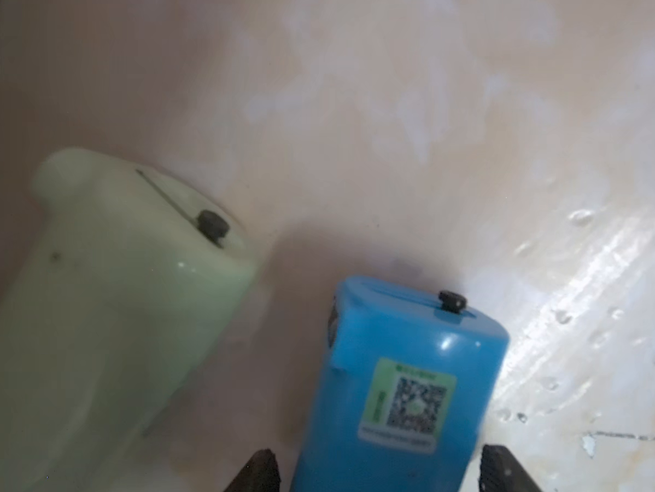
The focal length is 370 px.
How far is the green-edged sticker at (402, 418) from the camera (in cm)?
6.7
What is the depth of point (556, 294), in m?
0.09
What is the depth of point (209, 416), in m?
0.10
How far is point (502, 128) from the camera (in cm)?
8.6
